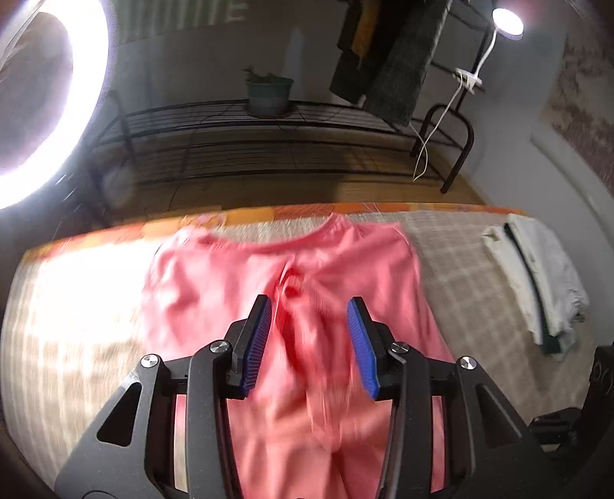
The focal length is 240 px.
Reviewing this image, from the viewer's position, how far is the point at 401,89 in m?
0.48

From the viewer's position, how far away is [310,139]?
1.05m

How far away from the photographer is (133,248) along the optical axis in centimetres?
20.0

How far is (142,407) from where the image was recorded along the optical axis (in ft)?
0.14

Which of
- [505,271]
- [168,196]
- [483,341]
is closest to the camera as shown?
[483,341]

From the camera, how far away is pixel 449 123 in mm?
1139

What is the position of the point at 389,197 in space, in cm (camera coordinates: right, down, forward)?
(32.9, -18.8, 89.9)

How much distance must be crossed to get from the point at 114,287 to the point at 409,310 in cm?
27.7

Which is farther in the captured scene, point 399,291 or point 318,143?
point 318,143

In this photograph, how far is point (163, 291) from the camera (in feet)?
0.55

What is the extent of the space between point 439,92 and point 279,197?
1219 mm

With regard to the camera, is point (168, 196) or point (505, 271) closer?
point (505, 271)

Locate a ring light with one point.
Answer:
(46, 96)

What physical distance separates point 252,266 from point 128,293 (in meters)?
0.13

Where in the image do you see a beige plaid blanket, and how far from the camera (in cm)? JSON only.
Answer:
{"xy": [464, 268], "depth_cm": 24.9}

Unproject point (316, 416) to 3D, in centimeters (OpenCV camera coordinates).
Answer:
(0.6, 10.9, 11.9)

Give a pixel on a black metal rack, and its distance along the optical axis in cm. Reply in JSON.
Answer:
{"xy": [269, 146], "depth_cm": 96.7}

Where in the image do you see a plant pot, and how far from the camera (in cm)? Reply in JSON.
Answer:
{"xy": [269, 92], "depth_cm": 59.2}

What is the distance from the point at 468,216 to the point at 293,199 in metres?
0.56

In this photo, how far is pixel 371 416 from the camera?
12.2cm

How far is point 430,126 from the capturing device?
100.5cm

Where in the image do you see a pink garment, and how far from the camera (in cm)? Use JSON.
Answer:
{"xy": [307, 265], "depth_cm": 20.0}
